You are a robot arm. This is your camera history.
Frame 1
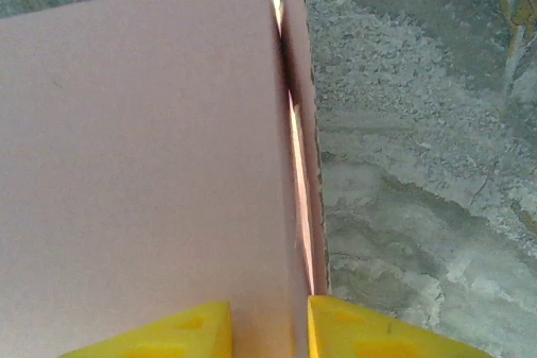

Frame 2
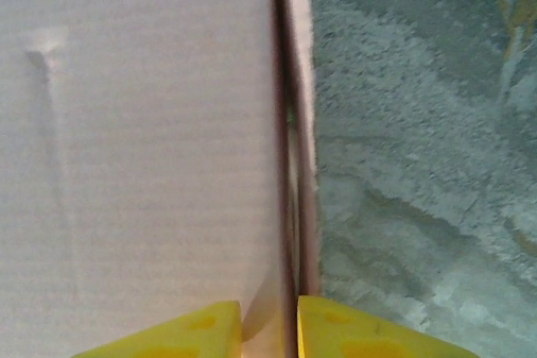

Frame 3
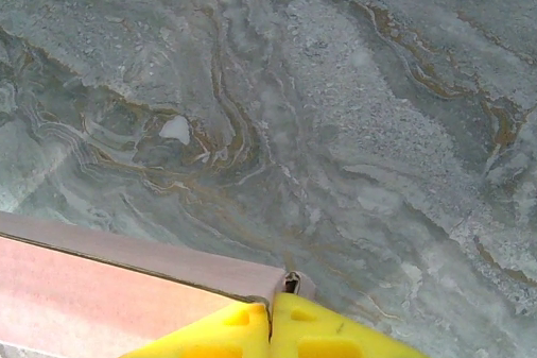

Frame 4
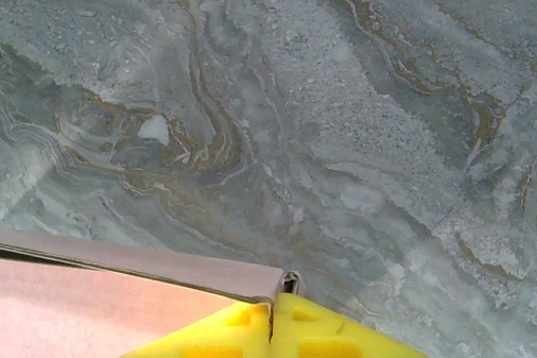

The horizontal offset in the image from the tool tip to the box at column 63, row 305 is 55 mm to the left.
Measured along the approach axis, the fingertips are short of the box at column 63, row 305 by 14 mm.
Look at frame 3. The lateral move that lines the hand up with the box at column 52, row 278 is 60 mm to the left.
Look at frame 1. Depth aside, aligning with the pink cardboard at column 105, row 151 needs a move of 44 mm to the left and 27 mm up.
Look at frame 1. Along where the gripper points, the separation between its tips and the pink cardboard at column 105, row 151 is 33 mm.
